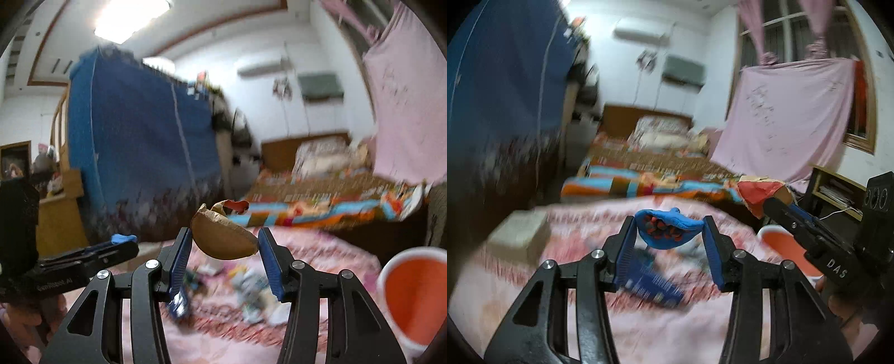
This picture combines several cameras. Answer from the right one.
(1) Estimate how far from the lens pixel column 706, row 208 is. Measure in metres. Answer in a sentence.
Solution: From the lens, pixel column 706, row 208 is about 0.43 metres away.
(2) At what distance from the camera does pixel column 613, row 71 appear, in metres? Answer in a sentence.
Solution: Pixel column 613, row 71 appears at a camera distance of 2.16 metres.
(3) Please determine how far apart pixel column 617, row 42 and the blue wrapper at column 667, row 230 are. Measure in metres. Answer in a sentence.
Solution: Between pixel column 617, row 42 and the blue wrapper at column 667, row 230, the distance is 2.97 metres.
